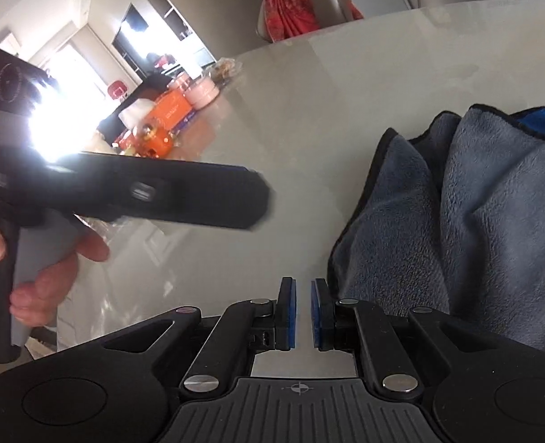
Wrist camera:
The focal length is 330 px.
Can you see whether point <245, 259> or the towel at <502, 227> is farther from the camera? Looking at point <245, 259> and the towel at <502, 227>, the one further back is point <245, 259>.
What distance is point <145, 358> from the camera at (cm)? The distance from the camera to point <145, 358> is 6.7 centimeters.
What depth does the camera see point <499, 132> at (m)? The camera sees point <499, 132> at a depth of 0.188 meters.
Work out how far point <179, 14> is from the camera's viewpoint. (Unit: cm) The camera is separated from point <179, 14> by 247.4 centimeters.
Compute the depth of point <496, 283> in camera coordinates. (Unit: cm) Point <496, 283> lies at roughly 12.7 centimeters from the camera.
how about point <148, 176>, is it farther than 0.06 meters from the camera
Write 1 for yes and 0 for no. 1
